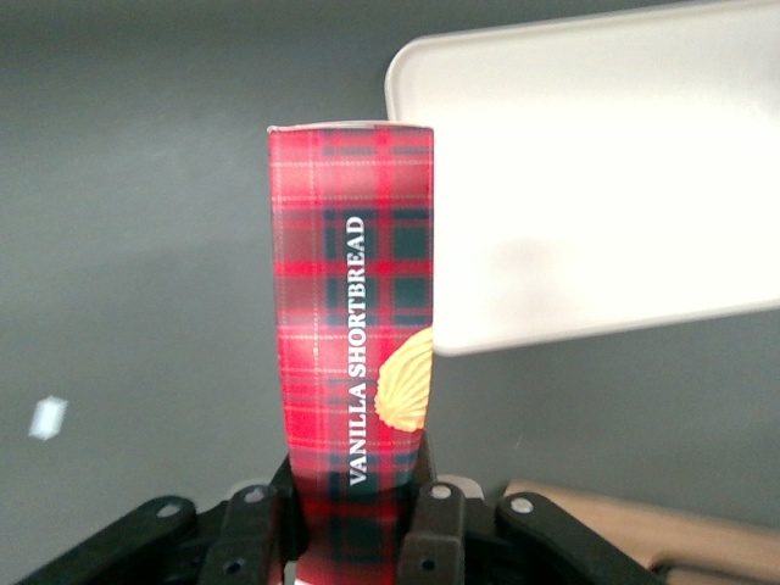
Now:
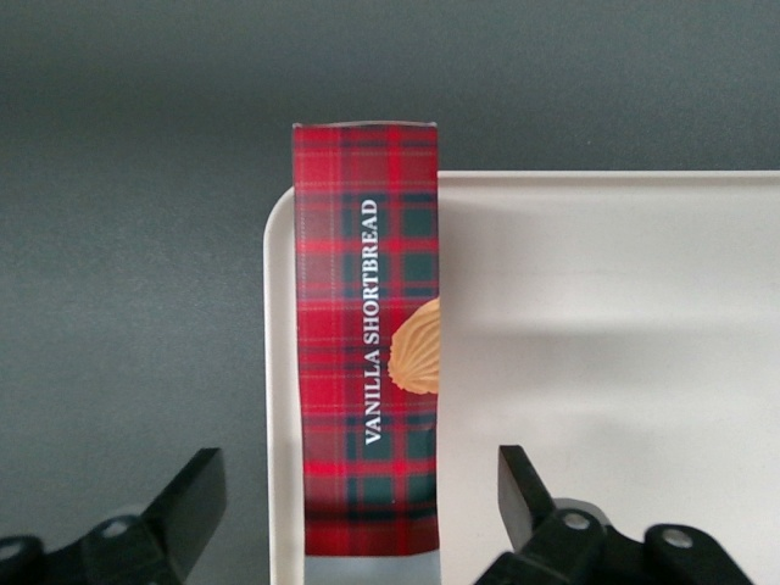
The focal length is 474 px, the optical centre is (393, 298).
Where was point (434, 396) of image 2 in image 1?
moved
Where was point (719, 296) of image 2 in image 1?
[651, 86]
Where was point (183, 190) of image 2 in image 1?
[332, 57]
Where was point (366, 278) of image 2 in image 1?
moved
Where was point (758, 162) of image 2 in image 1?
out of view
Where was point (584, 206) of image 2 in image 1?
[570, 38]
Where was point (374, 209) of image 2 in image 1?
moved
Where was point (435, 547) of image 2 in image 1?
moved
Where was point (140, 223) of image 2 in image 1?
[310, 81]
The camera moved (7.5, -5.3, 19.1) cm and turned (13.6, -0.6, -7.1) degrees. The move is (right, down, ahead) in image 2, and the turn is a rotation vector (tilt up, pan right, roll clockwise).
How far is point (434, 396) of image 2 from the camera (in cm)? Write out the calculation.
Same point in image 1: it moved, so can't triangulate
Depth by eye ≈ 13.3 cm
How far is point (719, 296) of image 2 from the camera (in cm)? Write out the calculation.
Same point in image 1: (651, 86)
Lens distortion: small
Without the rotation = (651, 86) rotated by (-13.6, 0.6, 7.1) degrees = (657, 240)
Parallax in x = 657 − 719 = -62 px
Pixels from centre = 657 − 393 = 264 px
Depth = (focal length × move right − pixels from centre × move ahead) / parallax = (474 × 7.5 − 264 × 19.1) / (-62) = (3555 − 5042.4) / (-62) = -1487.4 / (-62) = 24.0 cm
